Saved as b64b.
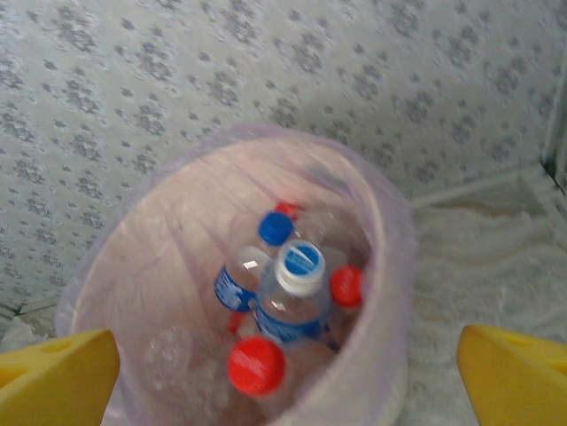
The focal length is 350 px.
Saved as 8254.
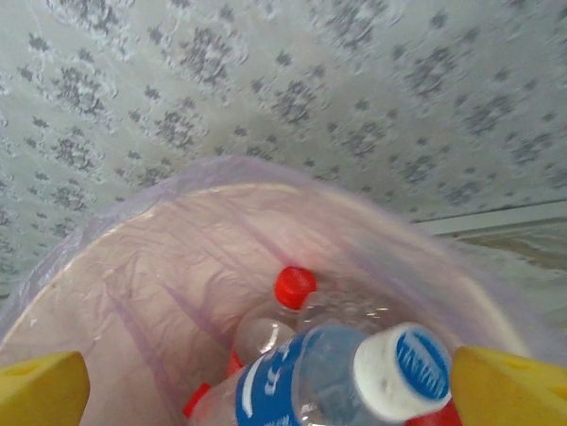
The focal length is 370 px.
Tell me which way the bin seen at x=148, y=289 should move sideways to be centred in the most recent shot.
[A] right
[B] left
A

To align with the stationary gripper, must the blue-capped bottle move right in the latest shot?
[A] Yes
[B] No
B

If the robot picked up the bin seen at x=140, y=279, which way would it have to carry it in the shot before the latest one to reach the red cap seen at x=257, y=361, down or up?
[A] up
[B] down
B

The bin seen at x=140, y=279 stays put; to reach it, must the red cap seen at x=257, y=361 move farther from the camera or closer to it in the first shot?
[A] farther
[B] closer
A

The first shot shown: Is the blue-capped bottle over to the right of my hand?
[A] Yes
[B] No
B

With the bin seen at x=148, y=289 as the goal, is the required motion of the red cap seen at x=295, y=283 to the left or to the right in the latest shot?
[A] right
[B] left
B

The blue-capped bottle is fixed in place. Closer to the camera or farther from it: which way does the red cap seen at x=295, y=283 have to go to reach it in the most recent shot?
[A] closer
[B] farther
A

